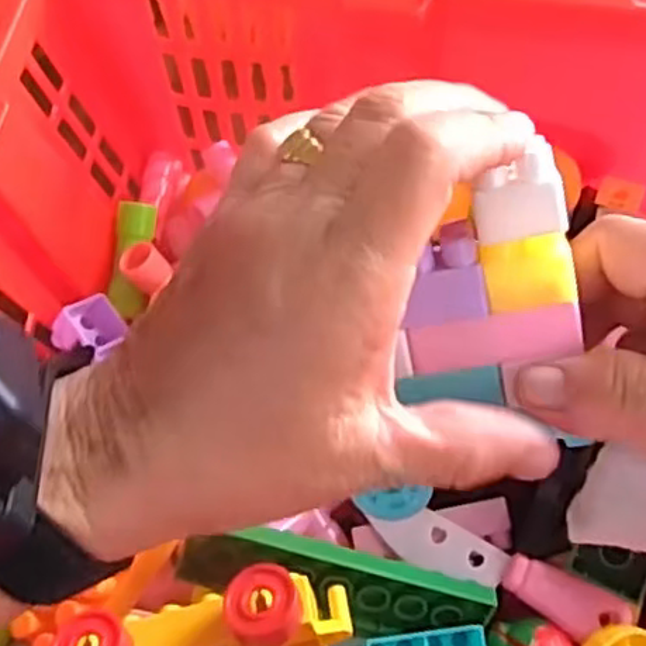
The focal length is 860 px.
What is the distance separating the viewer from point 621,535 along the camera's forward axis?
9.19 inches

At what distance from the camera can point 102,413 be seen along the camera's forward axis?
0.219 metres

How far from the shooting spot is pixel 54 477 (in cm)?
21.2

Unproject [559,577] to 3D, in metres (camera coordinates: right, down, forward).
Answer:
(0.102, 0.109, 0.373)

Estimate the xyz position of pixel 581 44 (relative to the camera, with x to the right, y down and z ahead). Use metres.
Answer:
(0.110, -0.118, 0.356)

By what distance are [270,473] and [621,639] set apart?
0.706 feet

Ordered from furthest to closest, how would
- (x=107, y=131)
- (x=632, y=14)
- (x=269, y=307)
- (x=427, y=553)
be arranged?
1. (x=107, y=131)
2. (x=427, y=553)
3. (x=632, y=14)
4. (x=269, y=307)

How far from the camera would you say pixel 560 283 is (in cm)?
23.0

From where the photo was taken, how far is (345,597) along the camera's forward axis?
1.131 ft

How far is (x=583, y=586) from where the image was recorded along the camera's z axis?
0.371 m

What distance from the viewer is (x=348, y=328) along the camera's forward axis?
19.8cm

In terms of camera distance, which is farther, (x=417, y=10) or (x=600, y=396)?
(x=417, y=10)

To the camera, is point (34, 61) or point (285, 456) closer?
point (285, 456)

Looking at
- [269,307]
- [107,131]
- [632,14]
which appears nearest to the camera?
[269,307]

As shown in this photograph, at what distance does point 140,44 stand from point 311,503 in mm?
263

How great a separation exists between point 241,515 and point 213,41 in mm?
250

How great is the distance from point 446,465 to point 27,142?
0.234m

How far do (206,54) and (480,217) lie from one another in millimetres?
219

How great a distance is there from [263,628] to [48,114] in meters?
0.235

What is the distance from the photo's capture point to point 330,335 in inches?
7.82

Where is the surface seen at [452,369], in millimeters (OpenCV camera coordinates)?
(37, 13, 243)

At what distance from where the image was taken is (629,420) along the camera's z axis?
0.718ft

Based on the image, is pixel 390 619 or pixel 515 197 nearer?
pixel 515 197
